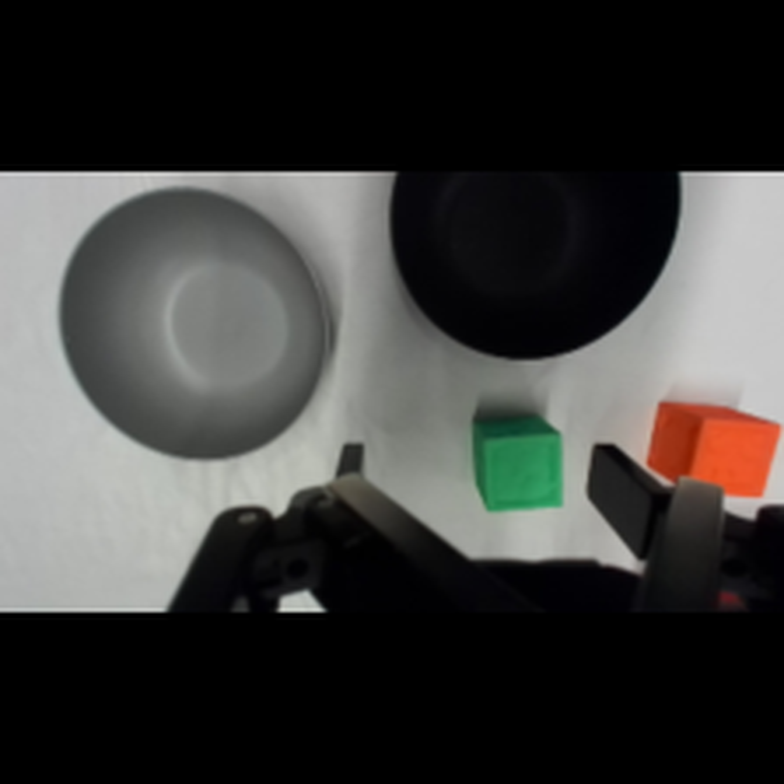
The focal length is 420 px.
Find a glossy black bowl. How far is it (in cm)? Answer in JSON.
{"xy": [533, 260], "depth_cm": 31.6}
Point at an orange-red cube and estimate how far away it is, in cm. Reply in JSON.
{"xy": [715, 446], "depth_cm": 28.8}
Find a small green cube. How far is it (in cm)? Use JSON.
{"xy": [519, 460], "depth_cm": 29.8}
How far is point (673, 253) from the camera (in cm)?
31.6
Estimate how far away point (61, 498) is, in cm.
36.3
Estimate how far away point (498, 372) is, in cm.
33.6
